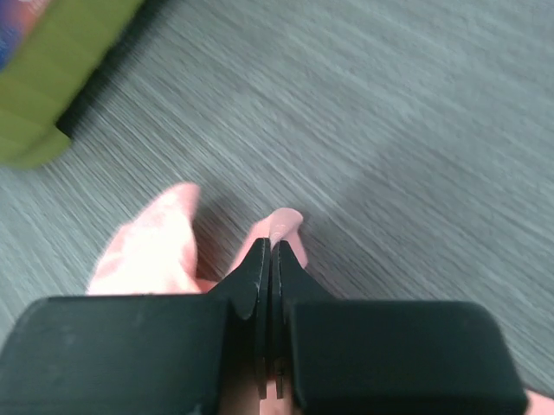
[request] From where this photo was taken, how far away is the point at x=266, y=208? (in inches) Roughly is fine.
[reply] about 7 inches
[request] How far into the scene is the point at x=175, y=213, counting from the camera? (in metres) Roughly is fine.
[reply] about 0.16 metres
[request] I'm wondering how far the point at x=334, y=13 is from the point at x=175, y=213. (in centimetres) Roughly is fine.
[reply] about 14 centimetres
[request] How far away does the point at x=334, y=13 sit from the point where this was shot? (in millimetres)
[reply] about 189 millimetres
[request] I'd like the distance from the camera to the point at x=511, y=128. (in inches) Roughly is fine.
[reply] about 6 inches
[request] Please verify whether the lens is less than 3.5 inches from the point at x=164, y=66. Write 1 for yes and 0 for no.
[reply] 0
